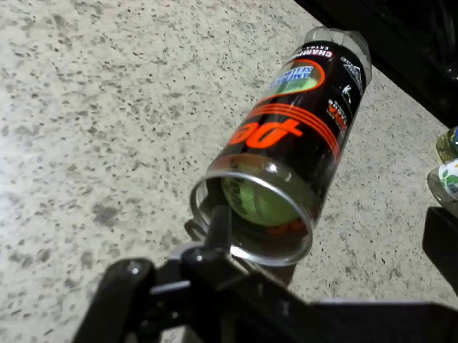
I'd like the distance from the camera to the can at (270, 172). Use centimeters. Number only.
19.0
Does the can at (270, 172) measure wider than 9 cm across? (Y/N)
N
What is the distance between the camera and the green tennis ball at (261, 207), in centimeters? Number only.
21.4
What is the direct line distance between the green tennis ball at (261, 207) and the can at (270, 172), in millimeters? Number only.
31
